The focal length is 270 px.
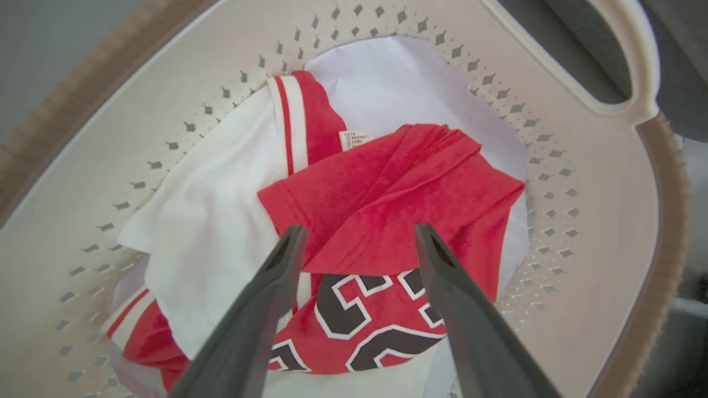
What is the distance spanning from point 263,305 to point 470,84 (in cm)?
16.8

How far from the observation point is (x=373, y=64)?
7.22 inches

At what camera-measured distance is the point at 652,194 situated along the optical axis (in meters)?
0.124

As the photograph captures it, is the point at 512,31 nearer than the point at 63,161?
No

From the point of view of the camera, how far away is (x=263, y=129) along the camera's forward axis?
16.7cm

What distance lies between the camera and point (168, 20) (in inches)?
3.95

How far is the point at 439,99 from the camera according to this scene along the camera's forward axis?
7.23 inches

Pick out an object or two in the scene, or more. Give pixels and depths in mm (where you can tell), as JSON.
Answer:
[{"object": "white garment", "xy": [210, 210], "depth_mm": 159}, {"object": "red jersey", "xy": [387, 187]}]

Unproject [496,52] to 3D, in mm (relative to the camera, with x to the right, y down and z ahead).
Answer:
(75, -84, 141)

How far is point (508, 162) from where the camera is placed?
188mm

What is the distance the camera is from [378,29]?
0.164 m

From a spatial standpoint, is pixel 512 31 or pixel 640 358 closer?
pixel 640 358

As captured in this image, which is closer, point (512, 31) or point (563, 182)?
point (512, 31)

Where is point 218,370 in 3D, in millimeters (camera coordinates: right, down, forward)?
(-29, 34, 55)

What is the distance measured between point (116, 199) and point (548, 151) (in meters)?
0.244

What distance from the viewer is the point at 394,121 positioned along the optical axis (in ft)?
0.627

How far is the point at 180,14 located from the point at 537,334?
0.230 meters
